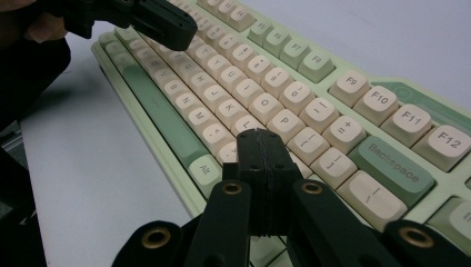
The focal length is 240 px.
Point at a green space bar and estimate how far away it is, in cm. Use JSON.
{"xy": [189, 148], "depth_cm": 15.3}
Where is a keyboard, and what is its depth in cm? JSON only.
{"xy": [377, 139], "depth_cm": 12.6}
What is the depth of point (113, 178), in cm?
18.3
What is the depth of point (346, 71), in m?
0.160
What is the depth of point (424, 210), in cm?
11.2
